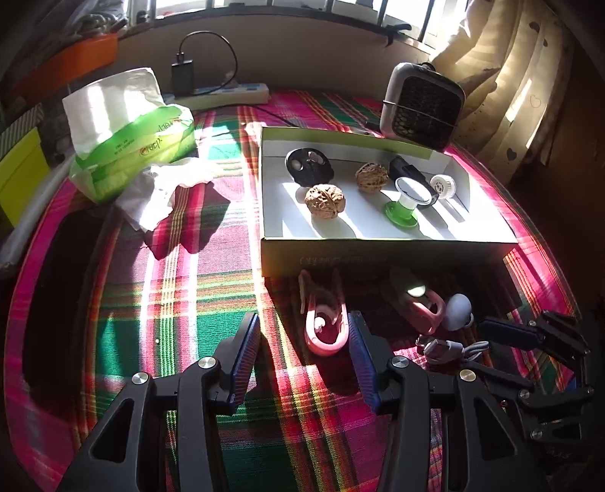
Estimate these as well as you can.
Query: How much more depth does the green tissue pack at (131, 143) have than the point at (345, 364)? A rough figure will do. Use a full sentence.
Result: The range offset of the green tissue pack at (131, 143) beyond the point at (345, 364) is 6 centimeters.
Query: How much more depth does the power strip at (226, 93) have than the pink clip at (324, 329)? A rough figure will do. Use a full sentence.
Result: The range offset of the power strip at (226, 93) beyond the pink clip at (324, 329) is 20 centimeters.
Query: How much more depth does the small fan heater at (422, 105) have than the crumpled tissue at (157, 192)? A rough figure will do. Use a full sentence.
Result: The range offset of the small fan heater at (422, 105) beyond the crumpled tissue at (157, 192) is 9 centimeters.
Query: How much more depth does the point at (236, 145) have than the point at (498, 270)? A rough figure will do. Use a full sentence.
Result: The range offset of the point at (236, 145) beyond the point at (498, 270) is 6 centimeters.
Query: Is the white cardboard box at (378, 253) in excess of 20 centimeters from the lens?
Result: no
Query: how far behind the point at (381, 410), depth-wise, is the point at (217, 260)? A rough figure will do. Use a full sentence.
Result: The depth offset of the point at (217, 260) relative to the point at (381, 410) is 9 centimeters.
